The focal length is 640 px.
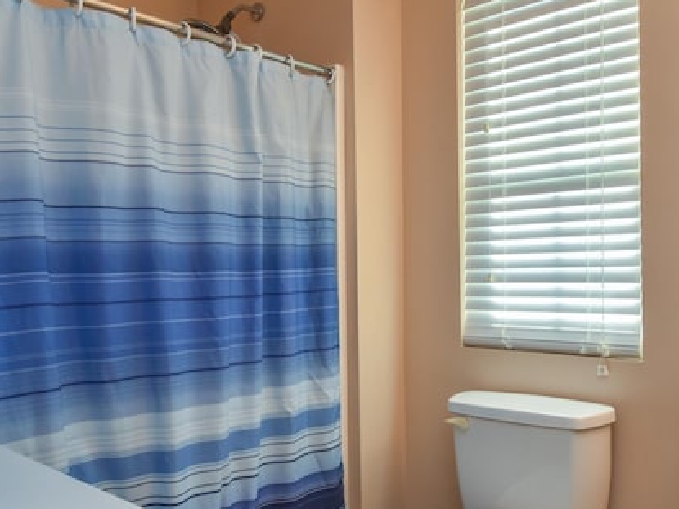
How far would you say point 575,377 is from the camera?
1767mm

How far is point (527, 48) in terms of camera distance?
189 cm

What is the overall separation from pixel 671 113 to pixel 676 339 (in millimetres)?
586

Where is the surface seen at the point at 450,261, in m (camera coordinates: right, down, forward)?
(0.37, 0.02, 2.06)

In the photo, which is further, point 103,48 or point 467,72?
point 467,72

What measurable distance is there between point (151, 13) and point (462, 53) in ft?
4.03

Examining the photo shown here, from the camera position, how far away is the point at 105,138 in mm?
1534

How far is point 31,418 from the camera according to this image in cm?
140

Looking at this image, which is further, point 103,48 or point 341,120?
point 341,120

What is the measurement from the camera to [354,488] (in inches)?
80.2

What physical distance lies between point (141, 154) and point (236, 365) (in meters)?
0.61

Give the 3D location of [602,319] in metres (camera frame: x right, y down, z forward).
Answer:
(0.74, 0.18, 1.73)

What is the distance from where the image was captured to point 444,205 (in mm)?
2078

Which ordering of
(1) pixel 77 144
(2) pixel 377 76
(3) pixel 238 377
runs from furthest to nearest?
1. (2) pixel 377 76
2. (3) pixel 238 377
3. (1) pixel 77 144

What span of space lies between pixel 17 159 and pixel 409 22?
134cm

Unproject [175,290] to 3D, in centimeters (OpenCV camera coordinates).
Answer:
(-41, 9, 164)

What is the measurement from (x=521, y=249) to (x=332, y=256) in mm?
583

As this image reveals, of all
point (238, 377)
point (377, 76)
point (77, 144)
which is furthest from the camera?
point (377, 76)

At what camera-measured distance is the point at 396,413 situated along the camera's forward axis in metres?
2.16

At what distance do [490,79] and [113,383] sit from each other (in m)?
1.39

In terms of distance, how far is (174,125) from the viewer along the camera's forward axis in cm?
167

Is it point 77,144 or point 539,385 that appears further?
point 539,385

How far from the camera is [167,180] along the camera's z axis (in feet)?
5.40
